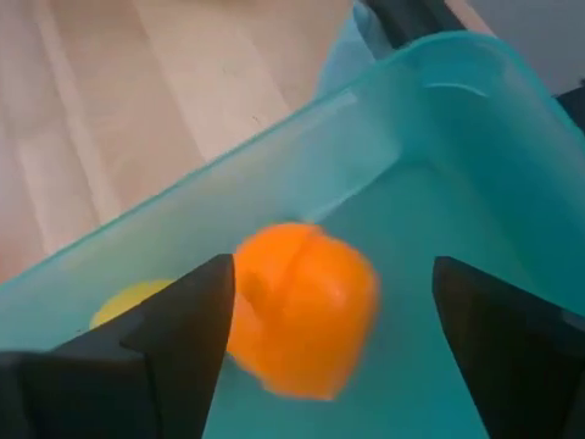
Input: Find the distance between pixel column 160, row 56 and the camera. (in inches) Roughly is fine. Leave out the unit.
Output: 8
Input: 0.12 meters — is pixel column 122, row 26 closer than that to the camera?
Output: no
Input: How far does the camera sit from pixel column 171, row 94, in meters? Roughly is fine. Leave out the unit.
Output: 0.20
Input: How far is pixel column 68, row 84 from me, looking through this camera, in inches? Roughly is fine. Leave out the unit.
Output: 8
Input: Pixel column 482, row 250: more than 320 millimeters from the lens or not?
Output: no
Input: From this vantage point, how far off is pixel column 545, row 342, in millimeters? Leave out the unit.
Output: 67
